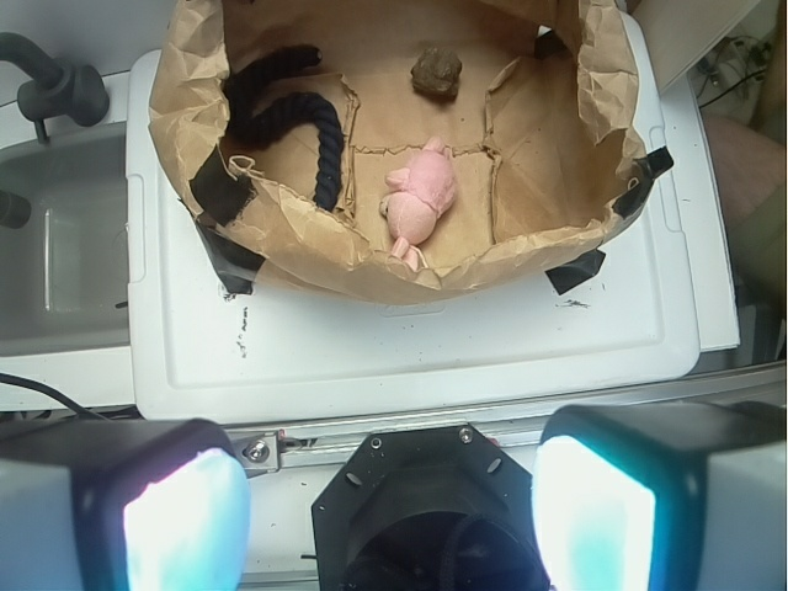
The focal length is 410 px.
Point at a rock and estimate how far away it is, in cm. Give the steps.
Pixel: (436, 72)
Edge pixels: (411, 69), (460, 77)
Apparent size = sqrt((460 - 411)^2 + (77 - 69)^2) = 50 px
Actual size: about 3.5 cm
Distance from the camera = focal length * actual size / apparent size = 410 * 3.5 / 50 = 28.7 cm
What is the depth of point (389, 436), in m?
0.267
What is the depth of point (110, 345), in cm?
30.7
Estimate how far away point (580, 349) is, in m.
0.283
